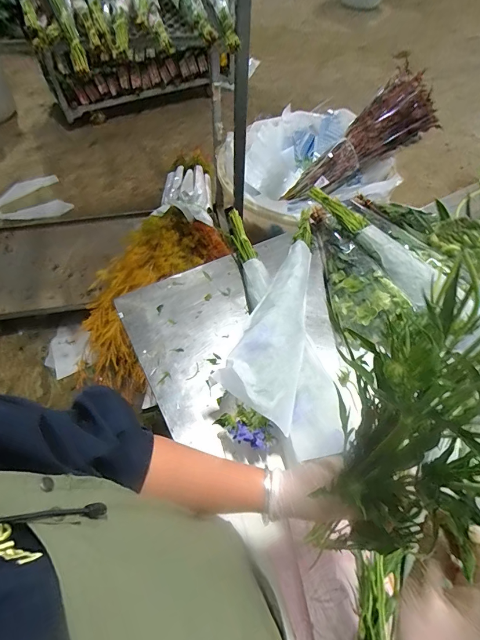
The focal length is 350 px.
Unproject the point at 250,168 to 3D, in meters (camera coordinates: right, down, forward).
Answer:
(0.041, -0.617, 1.441)

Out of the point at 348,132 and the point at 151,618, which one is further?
the point at 348,132

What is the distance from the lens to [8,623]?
14.4cm

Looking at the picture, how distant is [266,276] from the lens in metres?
0.770

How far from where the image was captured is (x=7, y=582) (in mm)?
154

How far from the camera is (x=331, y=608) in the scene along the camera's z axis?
49.6cm

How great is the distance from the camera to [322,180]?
141.0 cm

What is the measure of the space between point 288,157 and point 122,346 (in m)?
1.037

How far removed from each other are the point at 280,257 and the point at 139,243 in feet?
2.033

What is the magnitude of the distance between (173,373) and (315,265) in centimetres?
43.5

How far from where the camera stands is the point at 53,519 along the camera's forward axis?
195mm

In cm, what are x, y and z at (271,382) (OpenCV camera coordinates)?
(5.1, 10.2, 57.5)

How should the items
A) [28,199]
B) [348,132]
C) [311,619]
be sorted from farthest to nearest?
[28,199] → [348,132] → [311,619]

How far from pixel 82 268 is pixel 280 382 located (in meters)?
1.234

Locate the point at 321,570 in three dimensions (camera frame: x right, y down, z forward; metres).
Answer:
(0.119, 0.367, 0.517)

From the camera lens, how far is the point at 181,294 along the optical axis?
0.787 metres

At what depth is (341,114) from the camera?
4.867 feet

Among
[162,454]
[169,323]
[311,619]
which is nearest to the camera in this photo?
[162,454]

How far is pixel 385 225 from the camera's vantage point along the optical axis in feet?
2.742

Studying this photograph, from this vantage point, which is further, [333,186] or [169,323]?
[333,186]

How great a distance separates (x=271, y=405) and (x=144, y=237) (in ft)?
3.025

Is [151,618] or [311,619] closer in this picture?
[151,618]

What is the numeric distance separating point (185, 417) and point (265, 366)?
0.186 meters
